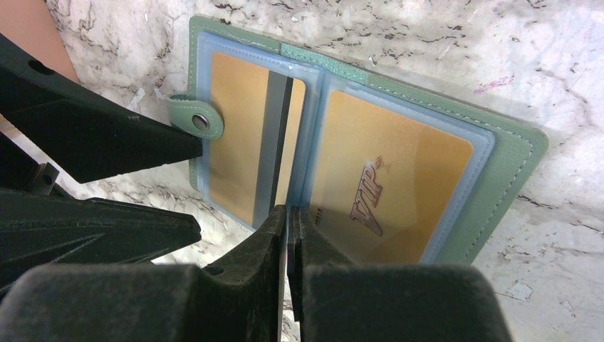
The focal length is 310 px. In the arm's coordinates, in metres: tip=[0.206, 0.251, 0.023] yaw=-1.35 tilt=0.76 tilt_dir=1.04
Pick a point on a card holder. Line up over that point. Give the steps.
Card holder: at (405, 164)
Spot straight below the gripper: (304, 201)
Offset right in the image ≈ 0.051 m
Offset up in the image ≈ 0.034 m
Image right, in the arm's axes = (cos(yaw), sin(yaw)) = (cos(-1.35), sin(-1.35)) = (0.219, -0.976)
Image up, in the arm's axes = (-sin(yaw), cos(yaw)) = (0.976, 0.219)
Move = offset right × image right + offset up × image up = 0.051 × (0.219, -0.976) + 0.034 × (0.976, 0.219) = (0.044, -0.042) m
Goal = tip + move = (0.206, 0.251) + (0.044, -0.042) = (0.250, 0.209) m
Length of the move = √(0.044² + (-0.042)²) = 0.061 m
Lined up before moving (within 0.02 m)? 0.061 ≥ 0.02, so no
